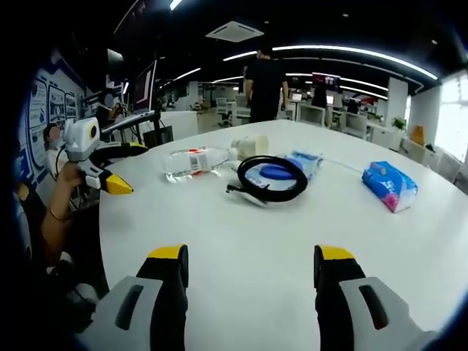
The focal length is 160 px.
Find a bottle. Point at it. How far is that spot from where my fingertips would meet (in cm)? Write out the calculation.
Where the fingertips would meet: pixel (263, 241), depth ≈ 12.8 cm
Bottle: pixel (192, 161), depth ≈ 31.7 cm
Forward = object depth − fingertip depth = 31.7 − 12.8 = 18.9 cm
Right of the fingertips ≈ -13.6 cm
Down from the fingertips ≈ -9.2 cm
Straight-line distance = √(forward² + right² + down²) = √(18.9² + (-13.6)² + (-9.2)²) = 25.0 cm
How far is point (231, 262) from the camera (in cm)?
16.4
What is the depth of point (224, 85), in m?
4.868
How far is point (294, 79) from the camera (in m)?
3.421
